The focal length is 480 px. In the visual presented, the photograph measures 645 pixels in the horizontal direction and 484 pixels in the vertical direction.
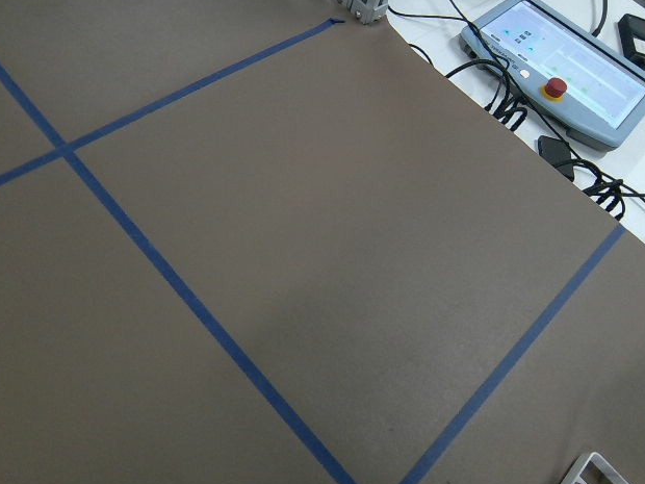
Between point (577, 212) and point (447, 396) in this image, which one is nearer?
point (447, 396)

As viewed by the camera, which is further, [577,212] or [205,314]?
[577,212]

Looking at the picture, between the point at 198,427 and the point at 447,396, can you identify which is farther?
the point at 447,396

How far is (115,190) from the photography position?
1.366 ft

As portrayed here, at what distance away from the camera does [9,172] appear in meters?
0.404

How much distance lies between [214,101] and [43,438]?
329 mm

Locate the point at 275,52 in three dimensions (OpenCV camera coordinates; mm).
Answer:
(-53, -213, 539)

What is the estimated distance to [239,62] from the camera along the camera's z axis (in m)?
0.521

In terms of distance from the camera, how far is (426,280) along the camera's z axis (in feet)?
1.431

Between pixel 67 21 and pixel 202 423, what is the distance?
0.432 m

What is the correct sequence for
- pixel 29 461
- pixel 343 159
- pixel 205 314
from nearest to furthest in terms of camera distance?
pixel 29 461, pixel 205 314, pixel 343 159

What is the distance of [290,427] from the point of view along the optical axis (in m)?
0.353

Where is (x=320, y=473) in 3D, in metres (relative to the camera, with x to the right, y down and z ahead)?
(-0.001, 0.164, 0.342)

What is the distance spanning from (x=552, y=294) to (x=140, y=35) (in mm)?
495

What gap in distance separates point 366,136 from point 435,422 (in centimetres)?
28.6

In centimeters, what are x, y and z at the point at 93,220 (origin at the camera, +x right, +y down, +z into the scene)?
(-19.0, -1.8, 39.9)

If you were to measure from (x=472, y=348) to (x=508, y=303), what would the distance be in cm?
6.2

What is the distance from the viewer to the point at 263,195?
445mm

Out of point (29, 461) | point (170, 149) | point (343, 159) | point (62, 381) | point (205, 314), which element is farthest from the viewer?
point (343, 159)

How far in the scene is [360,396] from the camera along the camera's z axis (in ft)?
1.227

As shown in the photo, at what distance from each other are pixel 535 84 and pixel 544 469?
56.1cm

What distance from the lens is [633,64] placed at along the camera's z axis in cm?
80.1

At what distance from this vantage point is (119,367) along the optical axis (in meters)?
0.349
